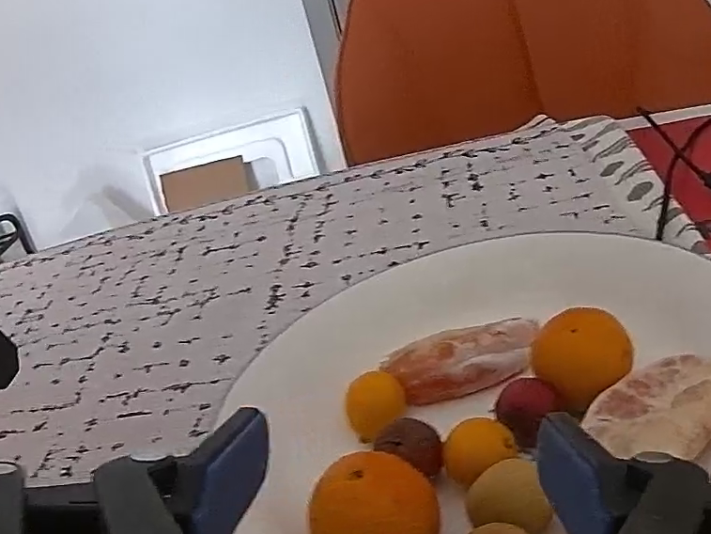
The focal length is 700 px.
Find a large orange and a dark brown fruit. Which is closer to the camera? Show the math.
Large orange: pixel (371, 511), depth ≈ 19.2 cm
Dark brown fruit: pixel (413, 439), depth ≈ 23.0 cm
Compare the depths: 19.2 < 23.0
Closer: large orange
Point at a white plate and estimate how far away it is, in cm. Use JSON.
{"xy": [673, 299], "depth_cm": 26.2}
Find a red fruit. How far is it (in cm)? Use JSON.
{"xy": [522, 405], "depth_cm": 23.7}
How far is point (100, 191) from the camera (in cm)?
186.5
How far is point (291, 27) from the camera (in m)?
1.690
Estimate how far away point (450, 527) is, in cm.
21.5
